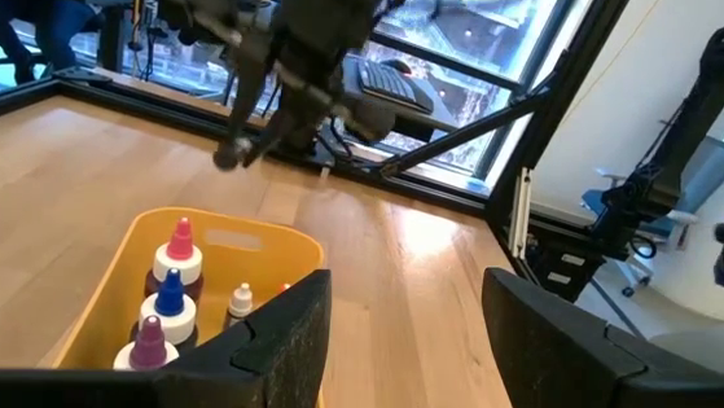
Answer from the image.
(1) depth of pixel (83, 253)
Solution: Close to 0.354 m.
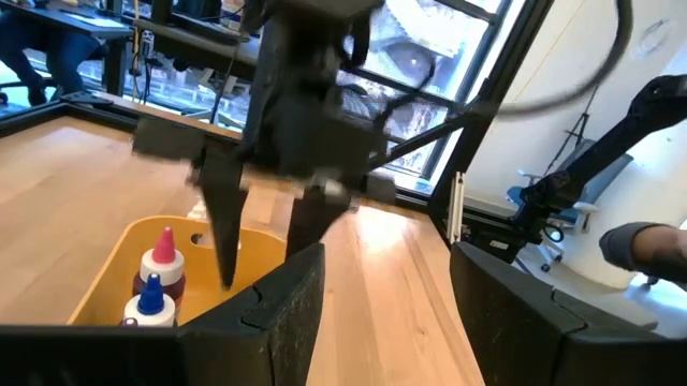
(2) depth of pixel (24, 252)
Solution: Close to 0.326 m.
